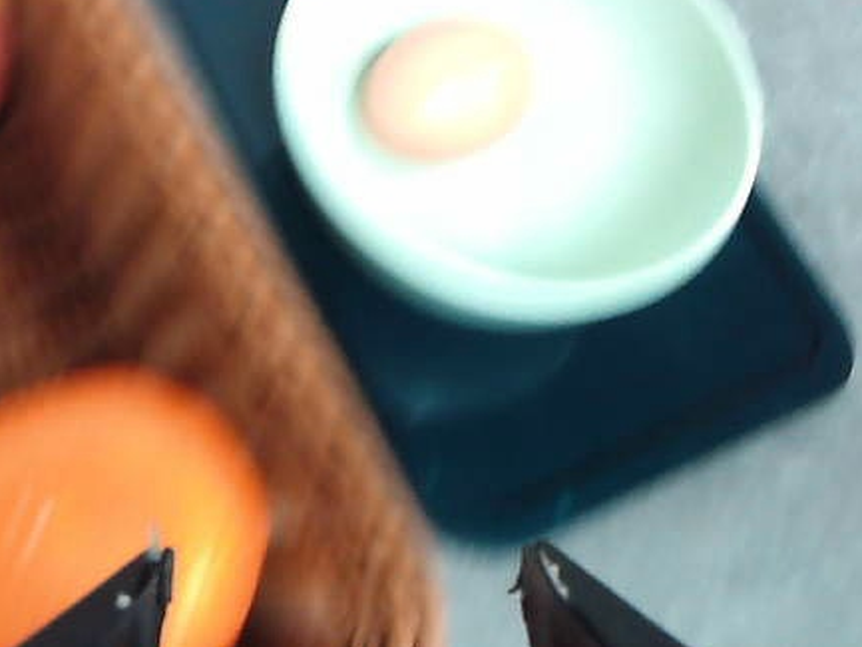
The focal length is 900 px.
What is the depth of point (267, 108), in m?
0.307
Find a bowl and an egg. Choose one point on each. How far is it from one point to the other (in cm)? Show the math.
Bowl: at (606, 198), depth ≈ 29.9 cm
Egg: at (446, 88), depth ≈ 28.8 cm
Offset across the image ≈ 6.3 cm
Depth offset = 29.9 - 28.8 = 1.1 cm
Straight-line distance = √(offset across the image² + depth offset²) = √(6.3² + 1.1²) = 6.4 cm
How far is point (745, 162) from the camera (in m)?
0.261
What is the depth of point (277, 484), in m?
0.221
